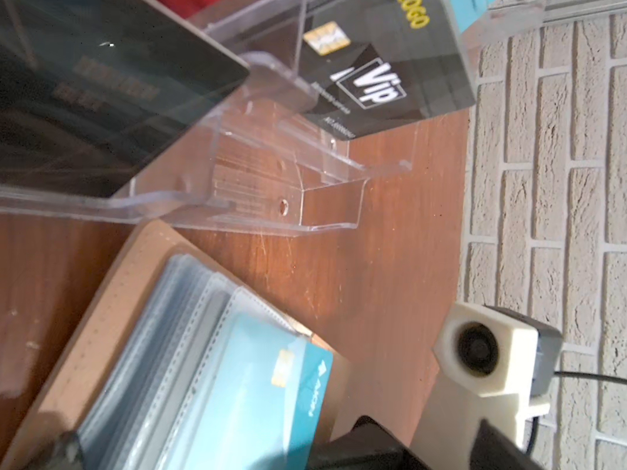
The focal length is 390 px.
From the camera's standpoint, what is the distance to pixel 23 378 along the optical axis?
86 mm

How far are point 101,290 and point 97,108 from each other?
0.05m

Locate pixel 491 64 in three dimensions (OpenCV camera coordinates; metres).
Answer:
(0.319, -0.290, 0.741)

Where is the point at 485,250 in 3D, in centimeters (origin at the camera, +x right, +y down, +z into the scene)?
(29.5, 2.5, 72.4)

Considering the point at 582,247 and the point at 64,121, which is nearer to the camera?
the point at 64,121

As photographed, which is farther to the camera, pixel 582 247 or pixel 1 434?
pixel 582 247

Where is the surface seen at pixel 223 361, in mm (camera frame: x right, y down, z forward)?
(-26, 33, 112)

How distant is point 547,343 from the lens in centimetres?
17.6

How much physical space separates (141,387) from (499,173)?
734mm

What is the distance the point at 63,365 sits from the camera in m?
0.09

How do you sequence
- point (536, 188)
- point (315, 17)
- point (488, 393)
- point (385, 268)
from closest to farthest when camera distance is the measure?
point (315, 17), point (488, 393), point (385, 268), point (536, 188)

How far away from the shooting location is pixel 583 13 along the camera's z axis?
67.1 centimetres

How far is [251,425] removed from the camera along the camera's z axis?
4.62 inches

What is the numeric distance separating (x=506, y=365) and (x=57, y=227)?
6.75 inches

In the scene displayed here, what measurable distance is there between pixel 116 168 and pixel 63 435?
58 millimetres

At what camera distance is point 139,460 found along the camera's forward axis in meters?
0.10

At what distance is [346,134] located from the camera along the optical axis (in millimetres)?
168

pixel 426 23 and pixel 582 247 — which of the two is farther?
pixel 582 247

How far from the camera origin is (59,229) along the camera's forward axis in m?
0.09

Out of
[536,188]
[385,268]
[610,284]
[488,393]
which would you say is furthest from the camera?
[536,188]

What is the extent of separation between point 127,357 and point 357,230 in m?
0.19

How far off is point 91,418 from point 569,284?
73.1 centimetres

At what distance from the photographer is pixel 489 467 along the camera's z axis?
0.09 meters
